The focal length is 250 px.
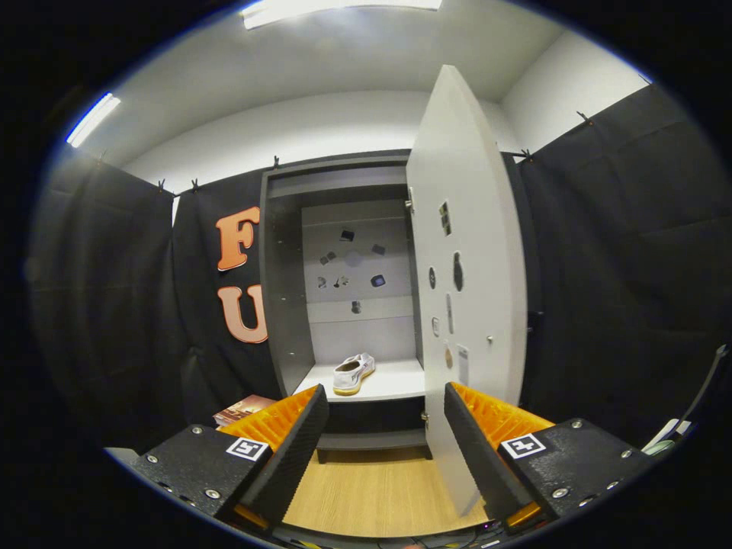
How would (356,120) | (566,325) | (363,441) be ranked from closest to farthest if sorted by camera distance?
1. (363,441)
2. (566,325)
3. (356,120)

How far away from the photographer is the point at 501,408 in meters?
0.095

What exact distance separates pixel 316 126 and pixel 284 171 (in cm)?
108.9

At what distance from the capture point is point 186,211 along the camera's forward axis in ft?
3.532

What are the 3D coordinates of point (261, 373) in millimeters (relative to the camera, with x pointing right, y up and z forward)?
(-503, -523, 1022)

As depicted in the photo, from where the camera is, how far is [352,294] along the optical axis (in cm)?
80.7

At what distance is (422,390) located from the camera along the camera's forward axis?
20.51 inches

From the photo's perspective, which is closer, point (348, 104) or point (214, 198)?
point (214, 198)

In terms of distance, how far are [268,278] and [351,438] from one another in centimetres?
54.8

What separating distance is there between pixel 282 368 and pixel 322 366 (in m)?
0.243

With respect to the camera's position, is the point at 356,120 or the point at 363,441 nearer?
the point at 363,441

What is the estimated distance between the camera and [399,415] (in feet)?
2.120

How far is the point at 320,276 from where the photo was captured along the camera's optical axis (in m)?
0.822

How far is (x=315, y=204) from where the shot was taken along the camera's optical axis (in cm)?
79.6

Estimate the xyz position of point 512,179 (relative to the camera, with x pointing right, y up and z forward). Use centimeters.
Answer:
(70.0, 54.9, 99.3)

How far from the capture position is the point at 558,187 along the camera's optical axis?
806 mm

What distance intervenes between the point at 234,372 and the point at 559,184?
185.6 cm

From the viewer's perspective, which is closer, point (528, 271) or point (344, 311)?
point (344, 311)

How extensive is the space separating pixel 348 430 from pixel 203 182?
5.161 feet

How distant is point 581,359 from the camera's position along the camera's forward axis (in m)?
0.697

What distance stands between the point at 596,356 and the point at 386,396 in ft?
2.899

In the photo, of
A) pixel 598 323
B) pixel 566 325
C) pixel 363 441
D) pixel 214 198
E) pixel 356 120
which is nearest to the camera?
pixel 363 441

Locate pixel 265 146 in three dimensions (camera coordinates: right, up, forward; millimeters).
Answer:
(-635, 899, 1260)
